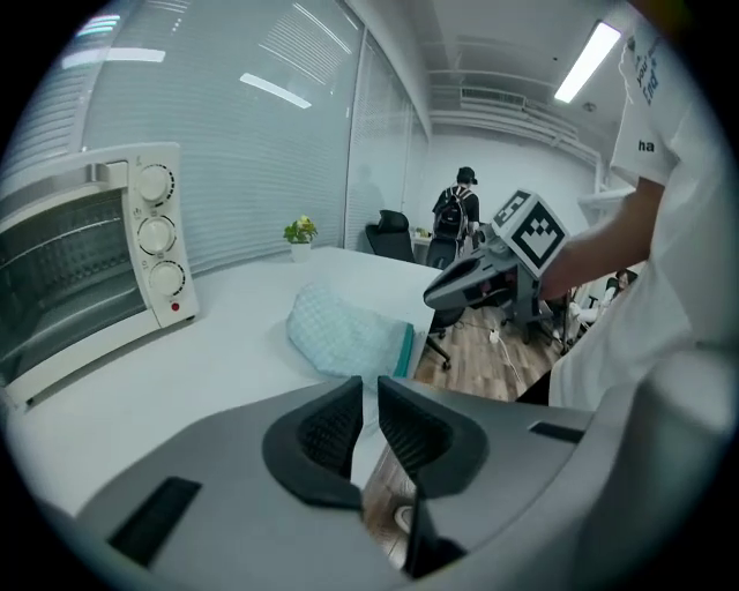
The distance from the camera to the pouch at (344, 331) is 23 centimeters.
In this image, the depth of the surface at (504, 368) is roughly 120 centimeters.
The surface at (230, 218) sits 43 centimeters from the camera.
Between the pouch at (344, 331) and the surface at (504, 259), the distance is 22 centimeters.
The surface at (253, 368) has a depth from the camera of 18 centimeters.
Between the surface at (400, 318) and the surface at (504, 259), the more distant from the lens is the surface at (400, 318).
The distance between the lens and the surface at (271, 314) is 29 centimeters.
